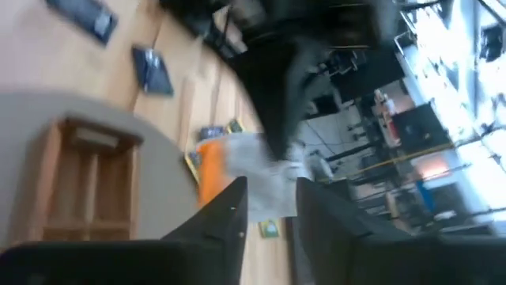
Vertical gripper aim correction toward the brown three-compartment wooden tray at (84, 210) (wrist cam) ... down
TCP to the brown three-compartment wooden tray along tool axis ... 4.1 inches
the brown three-compartment wooden tray sideways correction ... 6.5 inches to the left
